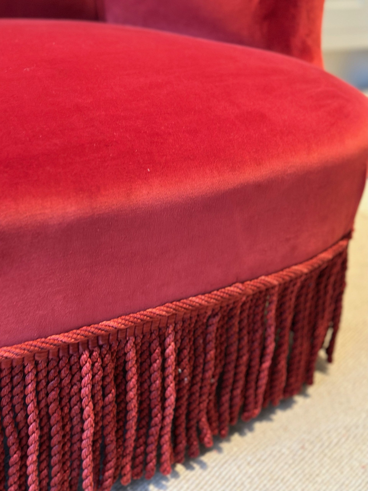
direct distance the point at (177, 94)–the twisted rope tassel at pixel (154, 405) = 31.3 cm
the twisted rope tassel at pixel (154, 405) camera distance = 75.8 cm
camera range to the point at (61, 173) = 62.3 cm
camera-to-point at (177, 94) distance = 73.0 cm
